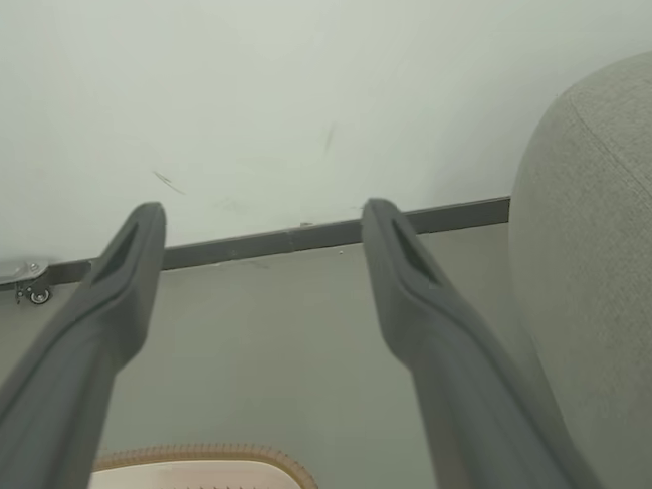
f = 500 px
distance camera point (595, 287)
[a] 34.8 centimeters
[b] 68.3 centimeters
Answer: [a] 34.8 centimeters
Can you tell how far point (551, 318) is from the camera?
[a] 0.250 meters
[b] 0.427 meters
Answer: [b] 0.427 meters
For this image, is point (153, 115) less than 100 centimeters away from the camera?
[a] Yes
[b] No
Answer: [a] Yes
